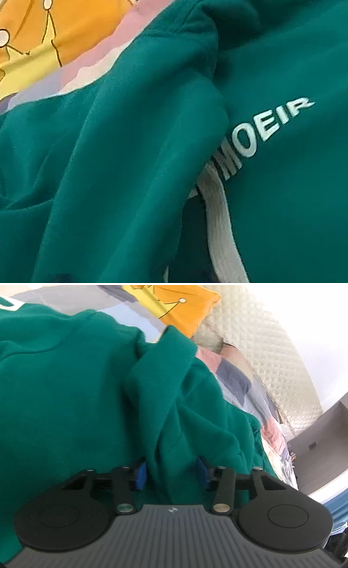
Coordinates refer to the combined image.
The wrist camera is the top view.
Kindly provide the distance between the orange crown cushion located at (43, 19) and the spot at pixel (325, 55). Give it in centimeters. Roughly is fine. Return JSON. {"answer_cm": 71}
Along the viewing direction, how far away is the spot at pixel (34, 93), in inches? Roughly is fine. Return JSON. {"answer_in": 26}
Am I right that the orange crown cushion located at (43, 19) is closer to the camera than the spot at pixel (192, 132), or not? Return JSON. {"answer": false}
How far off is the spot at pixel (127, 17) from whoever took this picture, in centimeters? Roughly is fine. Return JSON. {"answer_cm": 63}
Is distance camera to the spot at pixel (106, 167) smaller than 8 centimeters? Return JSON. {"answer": false}
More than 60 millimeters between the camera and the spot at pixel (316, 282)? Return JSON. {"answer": true}
